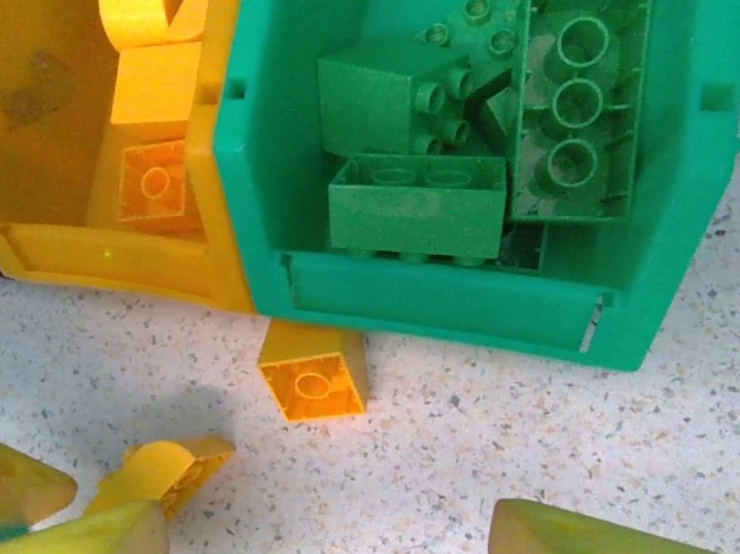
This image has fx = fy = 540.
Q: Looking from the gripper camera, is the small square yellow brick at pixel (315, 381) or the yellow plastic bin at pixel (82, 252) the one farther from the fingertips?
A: yellow plastic bin
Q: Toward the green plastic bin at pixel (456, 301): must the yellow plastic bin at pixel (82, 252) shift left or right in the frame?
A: right
